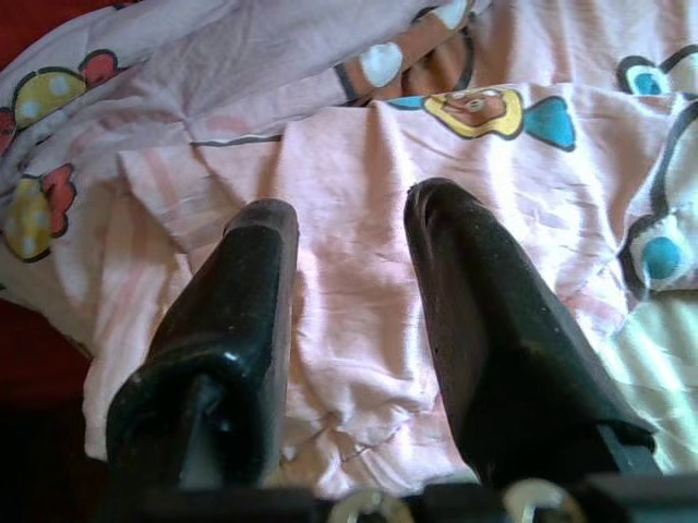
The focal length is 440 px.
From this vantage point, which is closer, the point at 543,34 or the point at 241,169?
the point at 241,169

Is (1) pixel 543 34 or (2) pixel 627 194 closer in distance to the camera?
(2) pixel 627 194

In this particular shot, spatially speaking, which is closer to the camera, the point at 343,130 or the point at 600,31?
the point at 343,130

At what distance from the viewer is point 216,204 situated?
0.286 m

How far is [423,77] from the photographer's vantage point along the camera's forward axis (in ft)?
1.232

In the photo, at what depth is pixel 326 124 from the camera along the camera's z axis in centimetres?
30.1

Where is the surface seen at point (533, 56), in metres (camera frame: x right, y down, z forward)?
(0.165, -0.177, 0.375)

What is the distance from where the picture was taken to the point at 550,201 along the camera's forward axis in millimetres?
283

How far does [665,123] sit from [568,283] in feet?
0.448

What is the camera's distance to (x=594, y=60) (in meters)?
0.384

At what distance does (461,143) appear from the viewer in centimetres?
29.4

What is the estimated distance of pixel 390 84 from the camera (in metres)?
0.360

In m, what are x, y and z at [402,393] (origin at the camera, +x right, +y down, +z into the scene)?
(0.034, 0.078, 0.251)

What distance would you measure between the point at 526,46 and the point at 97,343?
0.422 meters

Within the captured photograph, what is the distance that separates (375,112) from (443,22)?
6.46 inches

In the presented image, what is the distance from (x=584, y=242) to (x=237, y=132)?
24.9 cm

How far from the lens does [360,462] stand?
249mm
